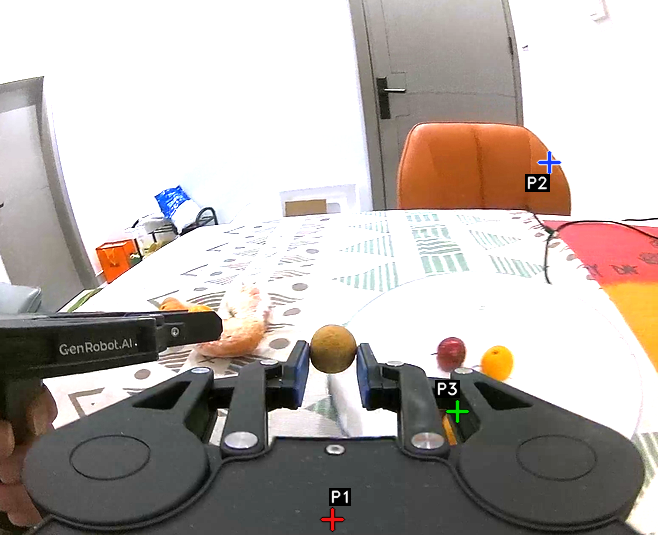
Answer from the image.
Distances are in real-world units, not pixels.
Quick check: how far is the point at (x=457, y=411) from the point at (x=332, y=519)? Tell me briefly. 5.2 cm or so.
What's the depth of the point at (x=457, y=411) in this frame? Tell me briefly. About 7.6 cm.
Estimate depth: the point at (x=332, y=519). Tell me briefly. 3.7 cm, roughly.
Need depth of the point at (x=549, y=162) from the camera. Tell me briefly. Roughly 63.2 cm from the viewpoint.
